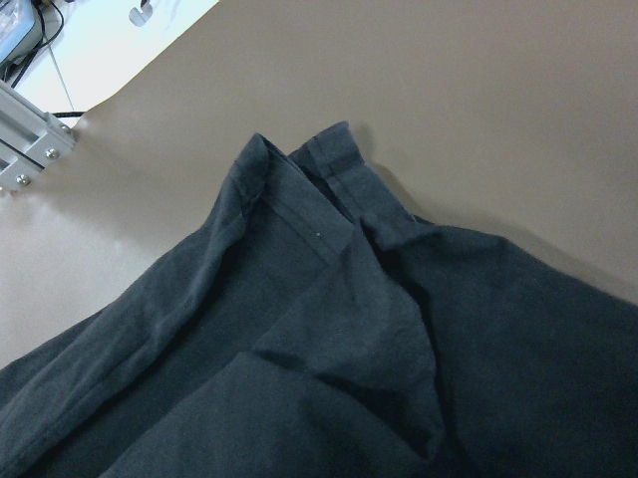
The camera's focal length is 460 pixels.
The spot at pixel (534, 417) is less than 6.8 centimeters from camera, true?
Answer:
Nope
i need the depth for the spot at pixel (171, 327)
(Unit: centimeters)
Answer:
Estimated at 23.0 centimeters.
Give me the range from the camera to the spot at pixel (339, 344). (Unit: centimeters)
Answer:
The spot at pixel (339, 344) sits about 19.0 centimeters away.
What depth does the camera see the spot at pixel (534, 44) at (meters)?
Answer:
That's 0.224 meters.
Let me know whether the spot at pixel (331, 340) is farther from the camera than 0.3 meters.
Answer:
Nope
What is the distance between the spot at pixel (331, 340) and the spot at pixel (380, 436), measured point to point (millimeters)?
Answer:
Around 42 millimeters.
